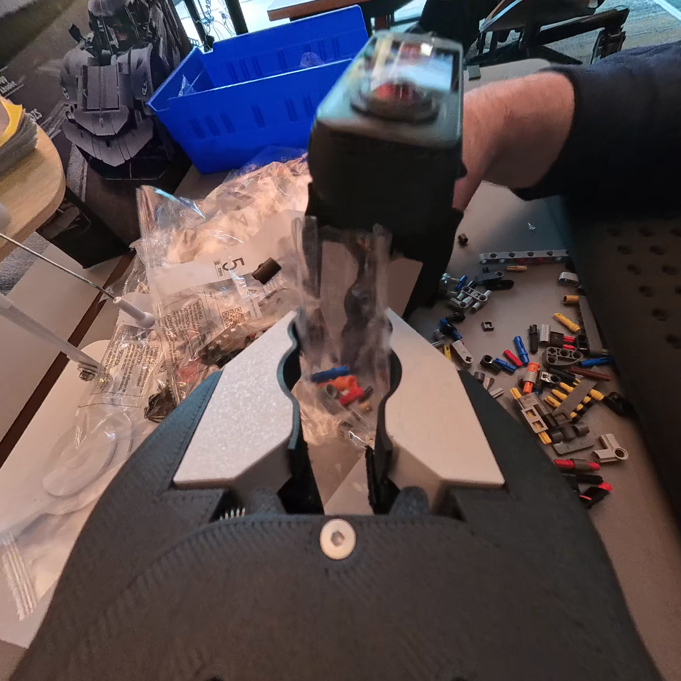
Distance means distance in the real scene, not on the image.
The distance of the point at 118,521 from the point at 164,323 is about 8.8 inches.
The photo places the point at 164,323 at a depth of 9.6 inches.
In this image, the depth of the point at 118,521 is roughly 2.2 inches.
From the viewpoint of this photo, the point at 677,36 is 68.8 inches away.
